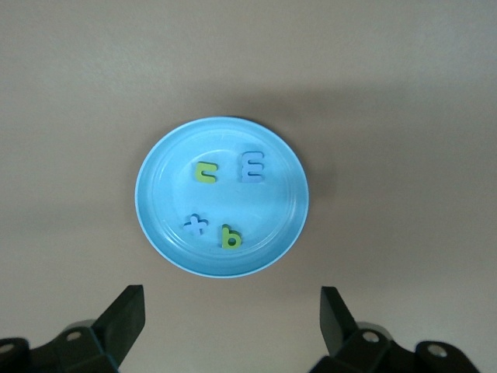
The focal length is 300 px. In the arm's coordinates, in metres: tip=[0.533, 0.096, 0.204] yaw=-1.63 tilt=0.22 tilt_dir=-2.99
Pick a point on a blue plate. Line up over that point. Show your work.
Blue plate: at (221, 193)
Spot straight below the gripper: (233, 189)
Offset right in the picture: about -0.015 m
Offset up in the picture: about -0.005 m
Picture right, in the arm's axes = (cos(yaw), sin(yaw)) = (cos(-1.63), sin(-1.63)) = (-0.059, -0.998)
Picture up, in the arm's axes = (-sin(yaw), cos(yaw)) = (0.998, -0.059)
Move = offset right * picture right + offset up * picture up = -0.015 * (-0.059, -0.998) + (-0.005) * (0.998, -0.059) = (-0.004, 0.015) m
New position = tip + move = (0.533, 0.096) + (-0.004, 0.015) = (0.529, 0.111) m
Distance to move = sqrt((-0.004)^2 + 0.015^2) = 0.016 m
Lined up before moving (within 0.02 m)? 0.016 < 0.02, so yes
